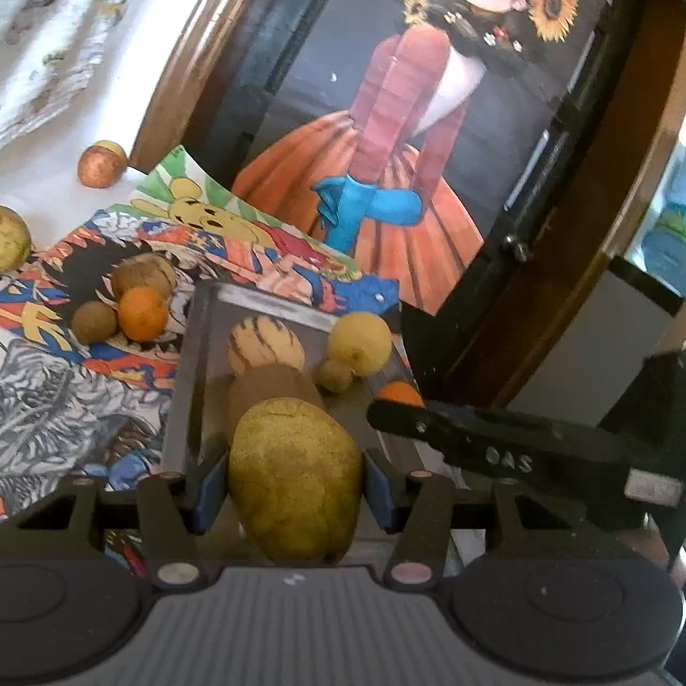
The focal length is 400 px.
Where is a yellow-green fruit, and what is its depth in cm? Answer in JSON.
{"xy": [296, 469], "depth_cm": 11.8}
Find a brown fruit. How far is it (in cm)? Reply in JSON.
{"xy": [93, 321], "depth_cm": 22.3}
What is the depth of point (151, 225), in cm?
40.5
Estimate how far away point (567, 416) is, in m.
0.646
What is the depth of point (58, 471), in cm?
15.2
